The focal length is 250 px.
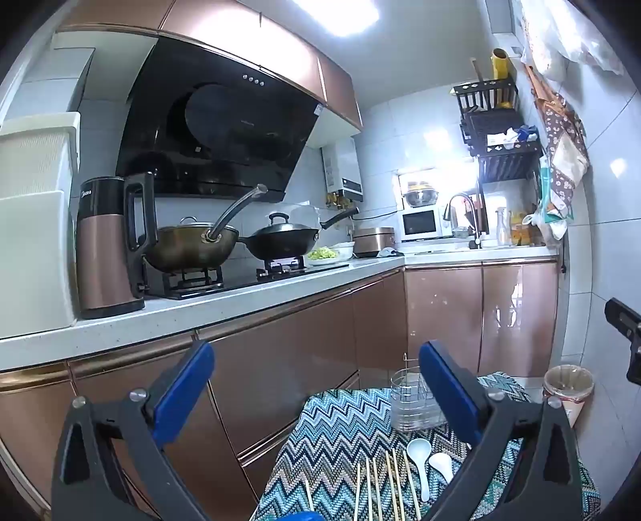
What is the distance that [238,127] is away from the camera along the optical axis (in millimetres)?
785

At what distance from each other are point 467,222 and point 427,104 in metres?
1.040

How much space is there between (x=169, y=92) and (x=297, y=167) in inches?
41.36

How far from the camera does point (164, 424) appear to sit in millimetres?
67

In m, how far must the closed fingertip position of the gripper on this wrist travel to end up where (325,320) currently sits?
0.614

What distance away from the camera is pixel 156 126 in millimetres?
611

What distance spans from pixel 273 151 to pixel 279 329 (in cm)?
85.4

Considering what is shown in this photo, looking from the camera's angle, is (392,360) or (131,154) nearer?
(131,154)

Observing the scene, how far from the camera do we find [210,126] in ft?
2.245

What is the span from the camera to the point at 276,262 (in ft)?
3.376

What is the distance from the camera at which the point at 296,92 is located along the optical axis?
0.930 meters

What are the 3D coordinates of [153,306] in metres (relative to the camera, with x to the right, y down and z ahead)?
(-0.322, 0.072, 0.403)

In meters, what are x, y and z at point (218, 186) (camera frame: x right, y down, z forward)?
(-0.442, -0.377, 1.004)

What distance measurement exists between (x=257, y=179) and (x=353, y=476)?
1.210 m

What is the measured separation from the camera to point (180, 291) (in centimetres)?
61.7

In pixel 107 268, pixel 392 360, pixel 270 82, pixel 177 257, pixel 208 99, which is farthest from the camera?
pixel 392 360

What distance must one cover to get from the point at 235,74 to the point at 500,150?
4.154ft

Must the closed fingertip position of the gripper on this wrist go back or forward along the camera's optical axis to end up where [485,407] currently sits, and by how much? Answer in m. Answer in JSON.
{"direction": "back", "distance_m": 0.069}

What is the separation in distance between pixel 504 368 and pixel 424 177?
1475mm

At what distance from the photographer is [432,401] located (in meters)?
0.418

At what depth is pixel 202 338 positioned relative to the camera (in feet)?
1.386

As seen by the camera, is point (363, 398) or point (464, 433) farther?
point (363, 398)

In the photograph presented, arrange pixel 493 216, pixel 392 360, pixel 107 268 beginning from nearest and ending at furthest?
pixel 107 268, pixel 392 360, pixel 493 216

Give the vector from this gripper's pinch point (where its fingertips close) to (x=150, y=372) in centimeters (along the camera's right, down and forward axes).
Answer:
(-28.8, 14.2, 19.8)

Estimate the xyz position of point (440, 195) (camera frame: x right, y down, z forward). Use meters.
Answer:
(0.937, -0.561, 1.640)

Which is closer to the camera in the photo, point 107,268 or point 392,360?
point 107,268

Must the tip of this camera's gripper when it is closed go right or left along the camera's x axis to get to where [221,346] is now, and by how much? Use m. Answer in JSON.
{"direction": "left", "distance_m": 0.191}
